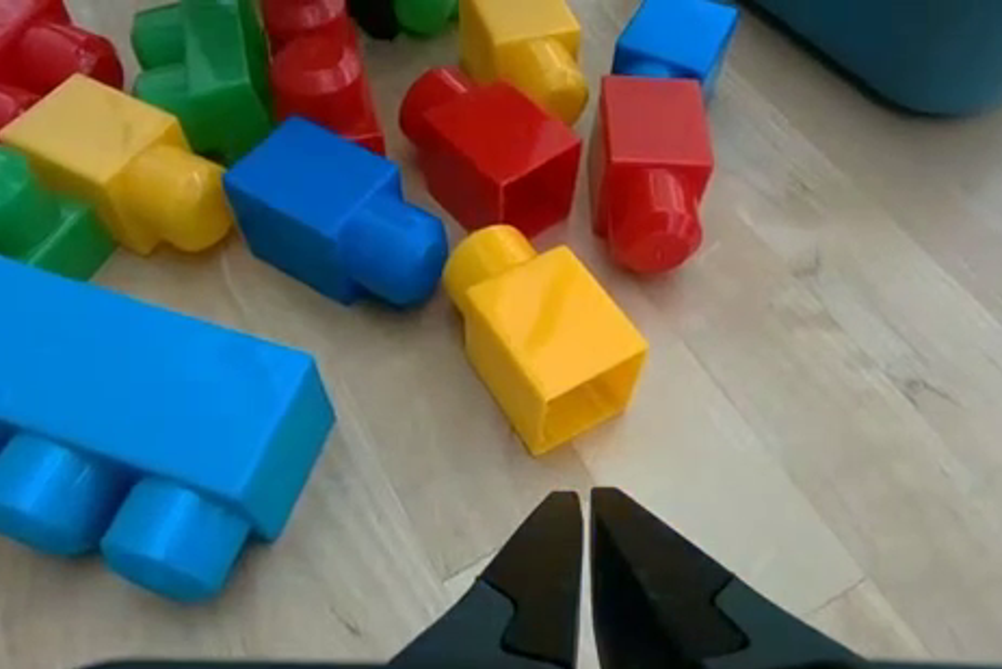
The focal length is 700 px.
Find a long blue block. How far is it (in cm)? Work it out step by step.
Location: (37, 401)
Edges: (10, 536), (91, 286)
Size in pixels = sqrt((91 - 10)^2 + (536 - 286)^2) = 263 px
Actual size ≈ 5.9 cm
Distance from the camera = focal length * actual size / size in pixels = 700 * 5.9 / 263 = 15.7 cm
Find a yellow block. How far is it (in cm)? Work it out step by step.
Location: (104, 143)
Edges: (43, 97), (220, 237)
Size in pixels = sqrt((220 - 43)^2 + (237 - 97)^2) = 226 px
Actual size ≈ 6.2 cm
Distance from the camera = focal length * actual size / size in pixels = 700 * 6.2 / 226 = 19.2 cm
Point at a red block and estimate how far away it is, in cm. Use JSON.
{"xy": [652, 148], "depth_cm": 20.3}
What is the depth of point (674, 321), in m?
0.211
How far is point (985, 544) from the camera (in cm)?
18.1
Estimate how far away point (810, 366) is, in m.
0.206
